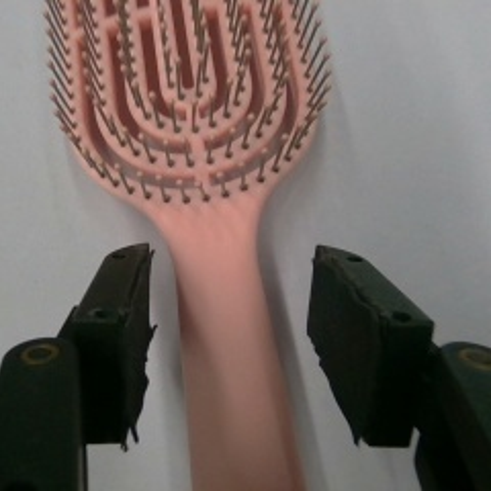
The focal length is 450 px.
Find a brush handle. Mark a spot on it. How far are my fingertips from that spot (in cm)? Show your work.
Where the fingertips would meet: at (222, 271), depth ≈ 11.2 cm
Brush handle: at (240, 422), depth ≈ 8.7 cm
Ahead = object depth − fingertip depth = 8.7 − 11.2 = -2.5 cm
Right of the fingertips ≈ 0.2 cm
Down from the fingertips ≈ 2.8 cm
Distance = √(ahead² + right² + down²) = √((-2.5)² + 0.2² + 2.8²) = 3.8 cm
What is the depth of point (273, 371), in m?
0.090
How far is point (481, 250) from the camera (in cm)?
12.4
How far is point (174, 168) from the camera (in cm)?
9.5
